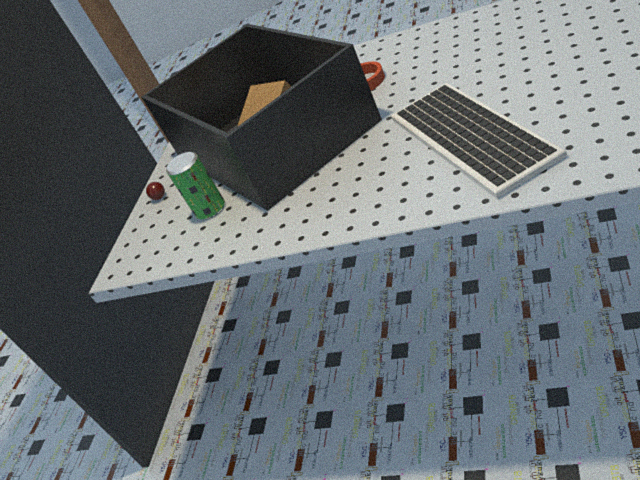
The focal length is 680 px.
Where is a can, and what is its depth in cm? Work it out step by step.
Pixel: (195, 185)
Edge pixels: (177, 156), (215, 215)
Span in pixels = sqrt((215 - 177)^2 + (215 - 156)^2) = 70 px
Physical span: about 13.4 cm
Distance from the camera = focal length * physical span / span in pixels = 680 * 13.4 / 70 = 130.2 cm
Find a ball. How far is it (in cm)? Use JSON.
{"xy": [155, 190], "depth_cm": 142.6}
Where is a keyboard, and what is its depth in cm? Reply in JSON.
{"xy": [478, 139], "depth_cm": 114.2}
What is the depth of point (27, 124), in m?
1.548
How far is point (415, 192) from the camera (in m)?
1.130
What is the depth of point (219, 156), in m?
1.274
